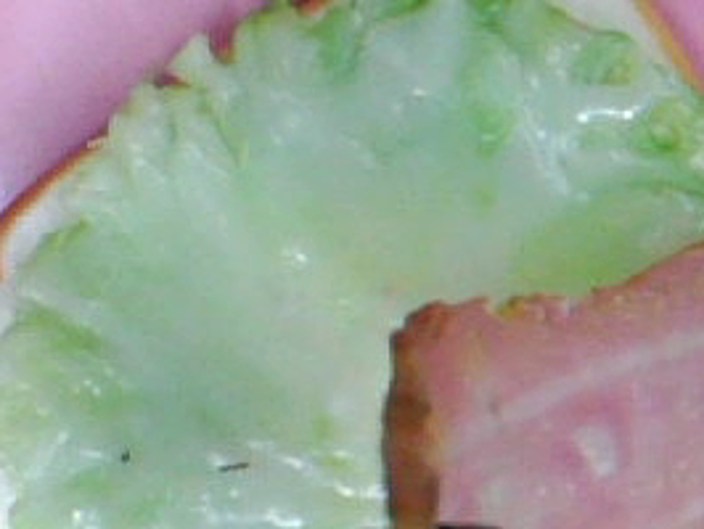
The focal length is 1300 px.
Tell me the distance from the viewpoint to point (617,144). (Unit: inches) 7.2
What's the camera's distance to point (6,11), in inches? 7.6
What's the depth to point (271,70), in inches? 7.2
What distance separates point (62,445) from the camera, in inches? 7.3
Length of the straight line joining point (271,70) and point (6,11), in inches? 1.7
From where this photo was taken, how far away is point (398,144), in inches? 7.2
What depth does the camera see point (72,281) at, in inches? 7.2
